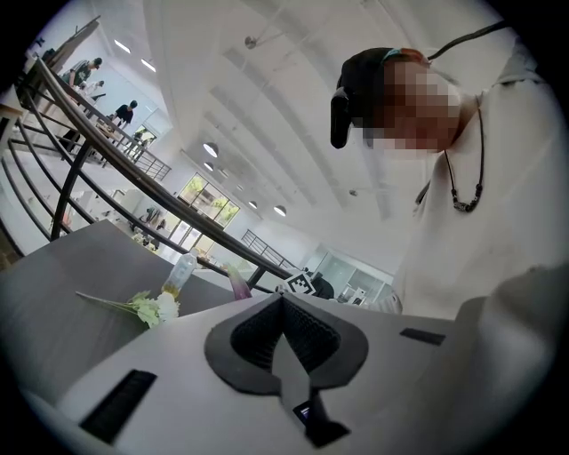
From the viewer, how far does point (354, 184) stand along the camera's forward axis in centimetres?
320.1

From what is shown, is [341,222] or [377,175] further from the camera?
[341,222]

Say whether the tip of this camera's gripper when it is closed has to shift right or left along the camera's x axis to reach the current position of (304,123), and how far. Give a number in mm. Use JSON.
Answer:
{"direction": "right", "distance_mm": 515}

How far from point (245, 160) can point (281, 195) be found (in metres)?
2.207

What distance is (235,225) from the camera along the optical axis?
7520 millimetres

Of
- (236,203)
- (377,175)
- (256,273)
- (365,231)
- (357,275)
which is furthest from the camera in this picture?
(236,203)

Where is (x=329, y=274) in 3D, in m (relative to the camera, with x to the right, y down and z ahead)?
(1.911, 1.874, 5.110)

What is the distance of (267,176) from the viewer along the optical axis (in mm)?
5346

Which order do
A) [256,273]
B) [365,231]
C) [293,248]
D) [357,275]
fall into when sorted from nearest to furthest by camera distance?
1. [256,273]
2. [365,231]
3. [357,275]
4. [293,248]

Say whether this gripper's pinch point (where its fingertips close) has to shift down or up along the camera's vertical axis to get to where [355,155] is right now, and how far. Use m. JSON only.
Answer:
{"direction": "up", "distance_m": 1.624}

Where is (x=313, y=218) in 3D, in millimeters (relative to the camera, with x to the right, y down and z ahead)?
(1310, -410, 5528)

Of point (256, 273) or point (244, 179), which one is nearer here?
point (256, 273)

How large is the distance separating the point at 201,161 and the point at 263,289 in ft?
22.218

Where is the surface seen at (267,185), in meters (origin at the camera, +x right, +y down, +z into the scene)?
(-0.677, -1.941, 5.918)

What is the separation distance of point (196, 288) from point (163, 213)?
22.667 feet

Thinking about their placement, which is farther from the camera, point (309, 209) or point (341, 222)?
point (309, 209)

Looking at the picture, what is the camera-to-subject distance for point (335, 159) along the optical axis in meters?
2.973

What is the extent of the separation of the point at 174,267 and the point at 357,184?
3.804 metres

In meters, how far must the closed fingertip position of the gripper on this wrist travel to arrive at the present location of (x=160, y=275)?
0.634

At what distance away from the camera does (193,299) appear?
0.503 metres

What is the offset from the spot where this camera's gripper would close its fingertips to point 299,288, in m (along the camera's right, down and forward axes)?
(0.035, 0.097, 0.206)

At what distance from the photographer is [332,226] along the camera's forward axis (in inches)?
186.60

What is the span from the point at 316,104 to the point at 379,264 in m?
3.998

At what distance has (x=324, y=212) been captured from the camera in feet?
17.369

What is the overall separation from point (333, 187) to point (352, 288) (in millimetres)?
3561

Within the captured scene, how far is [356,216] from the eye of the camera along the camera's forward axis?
4217 mm

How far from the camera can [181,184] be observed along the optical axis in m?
5.295
